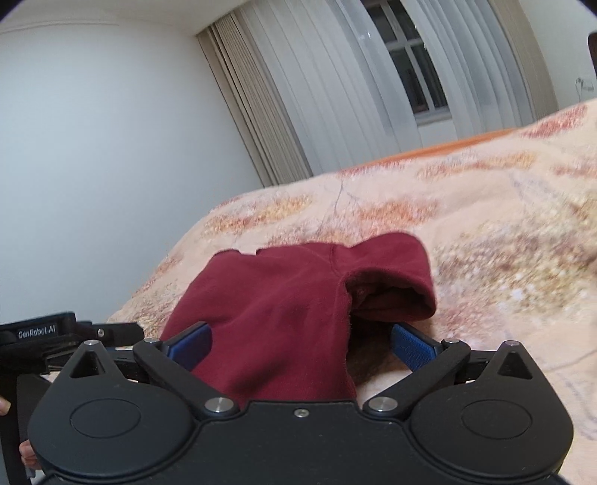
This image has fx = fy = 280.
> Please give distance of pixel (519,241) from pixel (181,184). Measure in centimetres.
~202.0 cm
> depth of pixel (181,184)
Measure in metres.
I'd estimate 1.841 m.
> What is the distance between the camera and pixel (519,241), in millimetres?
About 245 mm from the camera.
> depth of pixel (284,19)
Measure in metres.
Around 1.954 m.
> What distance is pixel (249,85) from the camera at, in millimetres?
Approximately 2372 mm.
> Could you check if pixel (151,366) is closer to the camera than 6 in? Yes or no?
Yes
